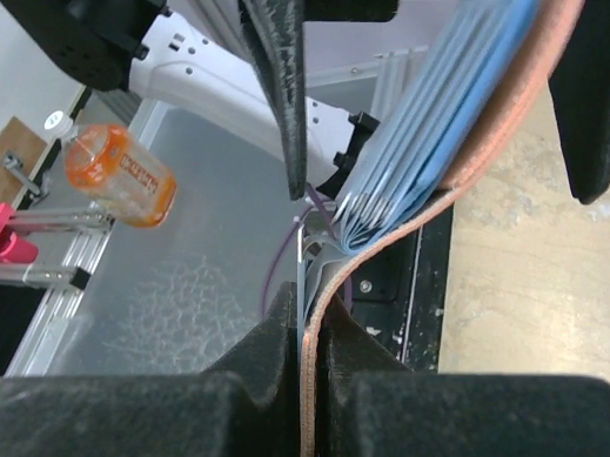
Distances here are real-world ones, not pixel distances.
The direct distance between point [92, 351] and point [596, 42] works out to 67.4cm.
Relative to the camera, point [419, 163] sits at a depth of 9.9cm.
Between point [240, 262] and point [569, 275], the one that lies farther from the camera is point [240, 262].
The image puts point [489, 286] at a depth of 46.7cm.
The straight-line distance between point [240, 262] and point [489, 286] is 31.1cm.
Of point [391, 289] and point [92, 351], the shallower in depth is point [391, 289].
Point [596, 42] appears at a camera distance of 14.1cm.
